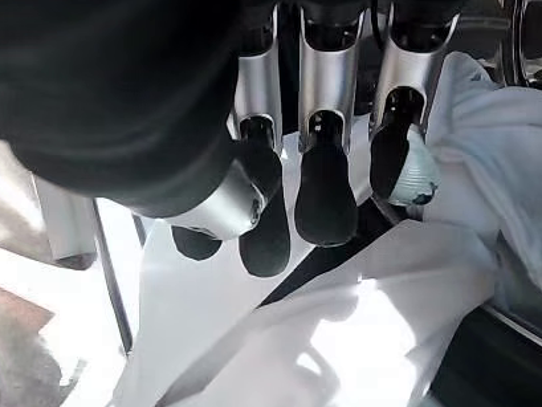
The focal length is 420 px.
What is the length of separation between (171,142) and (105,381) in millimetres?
588

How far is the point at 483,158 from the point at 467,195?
1.9 centimetres

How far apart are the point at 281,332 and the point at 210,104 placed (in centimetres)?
11.7

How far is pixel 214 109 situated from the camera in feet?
0.219

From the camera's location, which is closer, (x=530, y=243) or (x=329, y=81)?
(x=329, y=81)

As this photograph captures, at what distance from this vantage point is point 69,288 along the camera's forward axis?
0.655m

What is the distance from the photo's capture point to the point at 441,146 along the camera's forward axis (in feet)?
0.716

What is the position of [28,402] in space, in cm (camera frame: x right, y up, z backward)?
(-31.9, -26.2, -53.4)

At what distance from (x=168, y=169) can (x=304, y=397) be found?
11.6 centimetres

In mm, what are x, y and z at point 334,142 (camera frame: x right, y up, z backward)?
(18, 17, -120)

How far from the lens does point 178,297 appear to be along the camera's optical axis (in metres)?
0.179

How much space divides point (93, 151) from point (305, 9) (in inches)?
2.43

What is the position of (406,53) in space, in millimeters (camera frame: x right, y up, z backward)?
(33, 37, -106)

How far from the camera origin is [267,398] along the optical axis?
0.507ft

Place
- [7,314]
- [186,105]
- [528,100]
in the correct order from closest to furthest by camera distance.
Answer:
[186,105] < [528,100] < [7,314]

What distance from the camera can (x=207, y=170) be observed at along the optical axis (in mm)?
72

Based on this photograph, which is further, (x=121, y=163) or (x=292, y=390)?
(x=292, y=390)

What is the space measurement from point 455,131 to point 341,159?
0.130m

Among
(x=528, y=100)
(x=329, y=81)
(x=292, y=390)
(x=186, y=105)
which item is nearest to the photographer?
(x=186, y=105)

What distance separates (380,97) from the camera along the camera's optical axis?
12.2 cm

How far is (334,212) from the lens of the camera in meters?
0.109

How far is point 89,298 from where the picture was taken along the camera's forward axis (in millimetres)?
642
